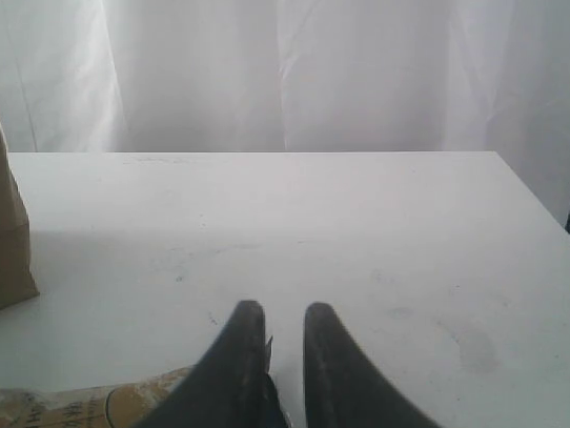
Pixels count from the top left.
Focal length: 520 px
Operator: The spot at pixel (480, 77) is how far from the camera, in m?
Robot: approximately 0.713 m
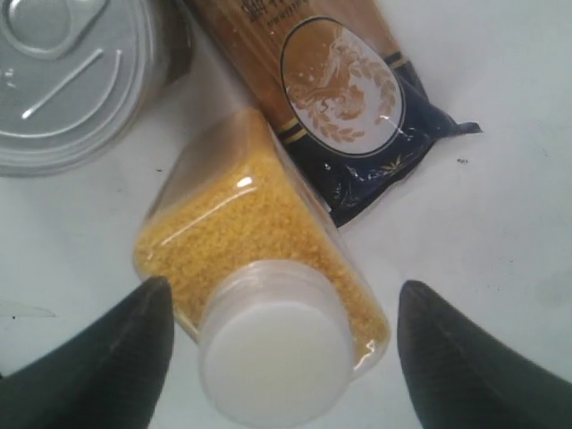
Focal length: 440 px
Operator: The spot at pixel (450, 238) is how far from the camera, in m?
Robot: approximately 0.294 m
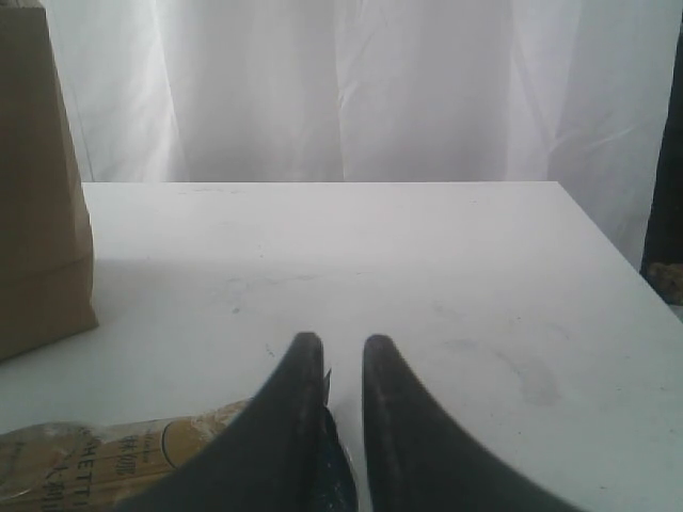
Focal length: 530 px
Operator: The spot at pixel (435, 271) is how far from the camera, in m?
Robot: approximately 0.536 m
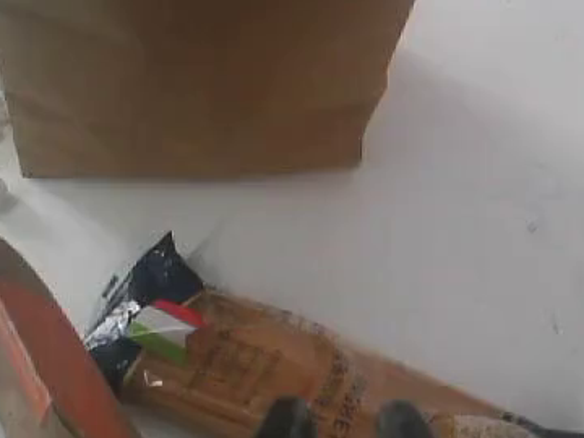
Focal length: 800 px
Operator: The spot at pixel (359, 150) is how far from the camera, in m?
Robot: approximately 0.499 m
